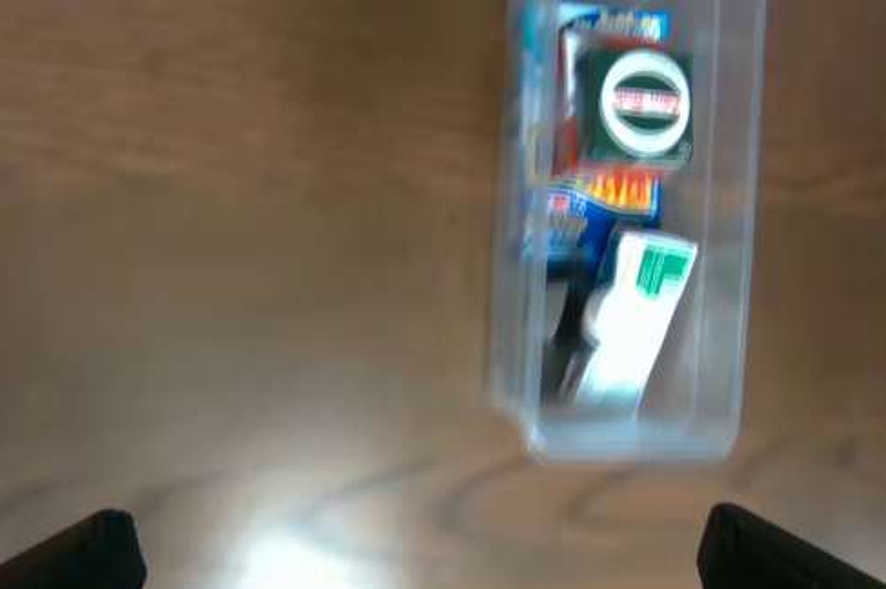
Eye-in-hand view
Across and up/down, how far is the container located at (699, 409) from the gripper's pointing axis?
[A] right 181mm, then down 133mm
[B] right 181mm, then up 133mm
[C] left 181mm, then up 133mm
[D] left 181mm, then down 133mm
[A]
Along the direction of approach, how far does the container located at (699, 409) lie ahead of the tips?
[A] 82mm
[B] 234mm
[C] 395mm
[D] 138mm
[B]
